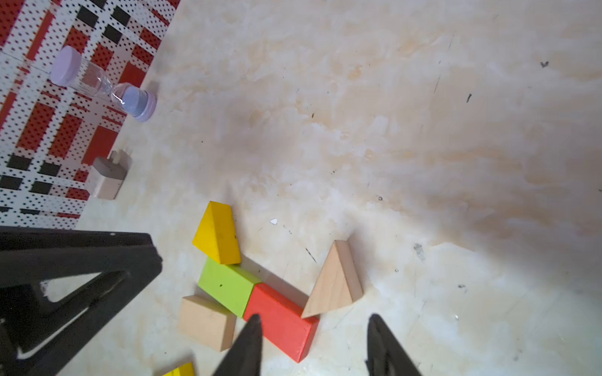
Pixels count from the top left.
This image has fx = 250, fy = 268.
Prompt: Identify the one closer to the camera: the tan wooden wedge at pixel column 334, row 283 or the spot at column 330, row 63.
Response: The tan wooden wedge at pixel column 334, row 283.

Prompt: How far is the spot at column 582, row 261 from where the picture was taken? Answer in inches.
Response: Around 5.5 in.

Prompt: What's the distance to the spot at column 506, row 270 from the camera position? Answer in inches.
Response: Around 6.1 in.

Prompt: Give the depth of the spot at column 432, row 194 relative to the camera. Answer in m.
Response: Around 0.183 m.

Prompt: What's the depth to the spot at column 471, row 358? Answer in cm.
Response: Around 15.4 cm.

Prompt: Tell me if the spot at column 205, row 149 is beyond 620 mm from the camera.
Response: No.

